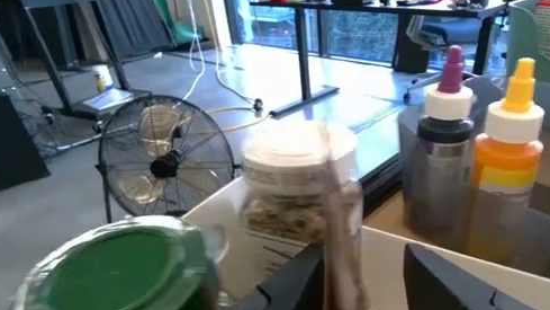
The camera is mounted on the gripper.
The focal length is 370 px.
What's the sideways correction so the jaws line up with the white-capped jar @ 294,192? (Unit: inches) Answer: left: 0.9
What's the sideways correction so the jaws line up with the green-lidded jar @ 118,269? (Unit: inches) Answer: left: 2.3
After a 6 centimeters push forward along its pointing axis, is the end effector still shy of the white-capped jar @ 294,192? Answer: no
